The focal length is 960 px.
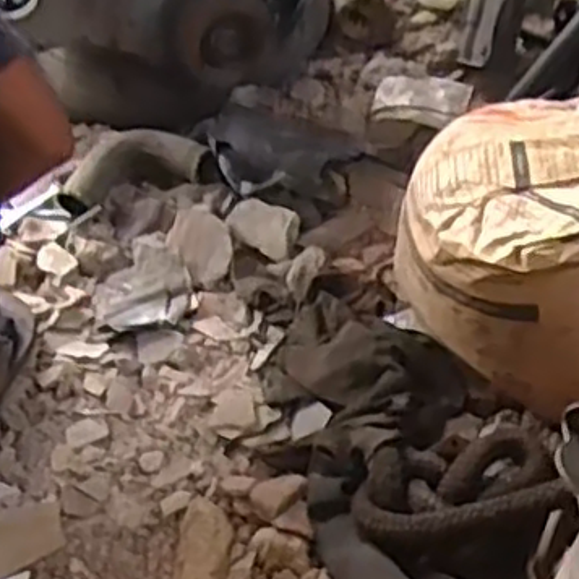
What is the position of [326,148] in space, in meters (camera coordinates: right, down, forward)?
(0.052, -0.194, 1.344)

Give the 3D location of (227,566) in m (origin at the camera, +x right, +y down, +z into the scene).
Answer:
(-0.055, 0.249, 0.844)

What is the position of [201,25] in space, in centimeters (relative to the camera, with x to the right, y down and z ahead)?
(-11.6, -34.9, 130.2)

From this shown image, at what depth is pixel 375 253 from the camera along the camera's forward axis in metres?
1.224

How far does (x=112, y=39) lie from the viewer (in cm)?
136.4

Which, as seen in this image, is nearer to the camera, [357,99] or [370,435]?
[370,435]

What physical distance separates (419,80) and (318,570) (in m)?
0.860

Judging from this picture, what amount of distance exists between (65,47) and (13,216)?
273 mm

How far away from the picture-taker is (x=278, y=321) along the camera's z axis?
3.636 feet

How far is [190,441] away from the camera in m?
0.999

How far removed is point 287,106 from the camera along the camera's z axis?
4.790 feet

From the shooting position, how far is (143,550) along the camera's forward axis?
875 millimetres

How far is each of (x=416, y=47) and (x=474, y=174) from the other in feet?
2.307

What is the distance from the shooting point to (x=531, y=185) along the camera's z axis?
2.862 feet

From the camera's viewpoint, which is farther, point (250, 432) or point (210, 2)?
point (210, 2)

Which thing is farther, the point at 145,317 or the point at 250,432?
the point at 145,317

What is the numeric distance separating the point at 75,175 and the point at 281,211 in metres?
0.316

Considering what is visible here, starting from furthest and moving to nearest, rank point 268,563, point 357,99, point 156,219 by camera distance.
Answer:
1. point 357,99
2. point 156,219
3. point 268,563

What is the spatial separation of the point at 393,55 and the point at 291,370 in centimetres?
69.4

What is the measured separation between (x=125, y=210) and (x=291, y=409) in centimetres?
47.6

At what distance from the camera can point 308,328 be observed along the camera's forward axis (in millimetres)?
1064

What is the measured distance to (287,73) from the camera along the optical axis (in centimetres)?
151.8

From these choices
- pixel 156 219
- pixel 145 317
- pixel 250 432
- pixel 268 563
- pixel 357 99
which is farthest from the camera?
pixel 357 99
